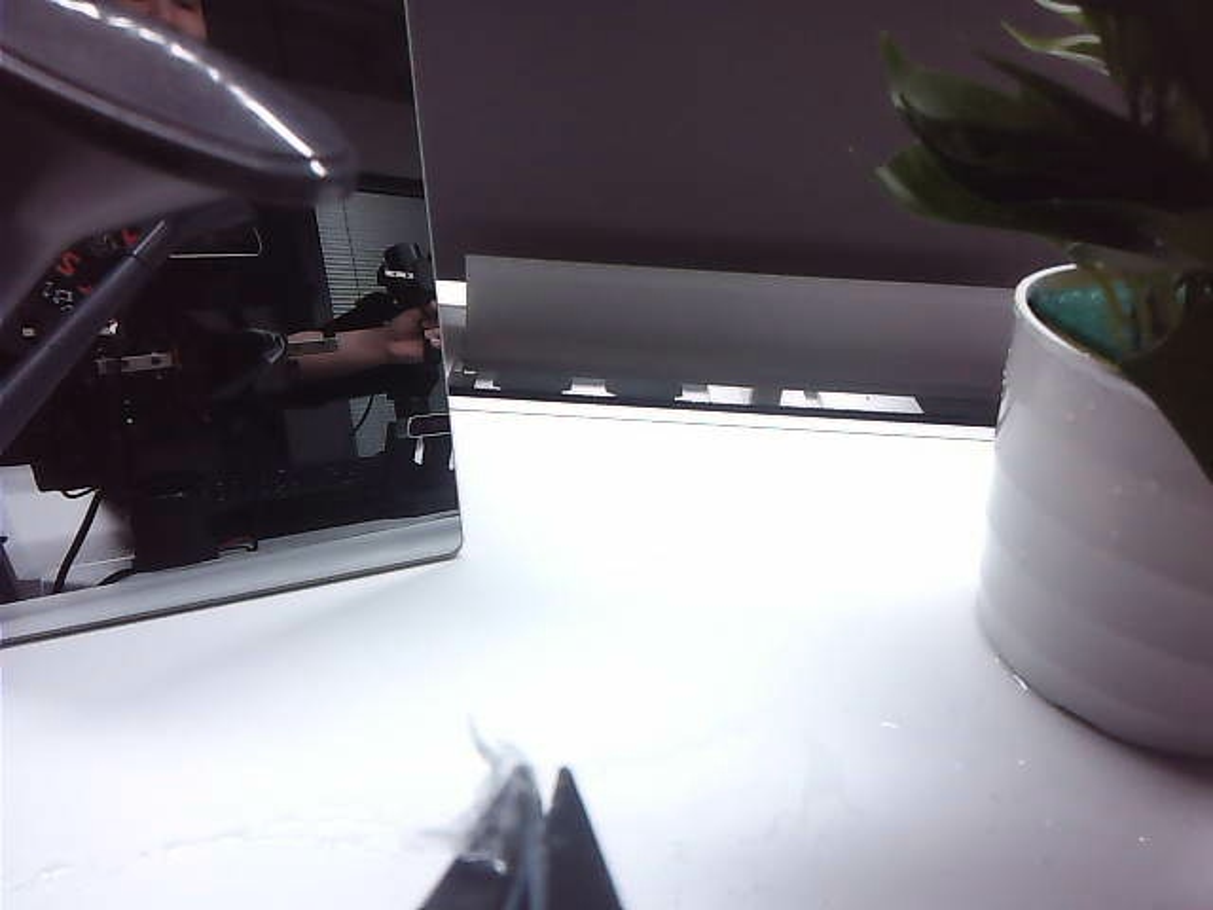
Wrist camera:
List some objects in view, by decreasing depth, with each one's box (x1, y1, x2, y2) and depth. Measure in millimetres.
1. white plant pot: [978, 267, 1213, 756], 280 mm
2. green potted plant: [878, 0, 1213, 756], 275 mm

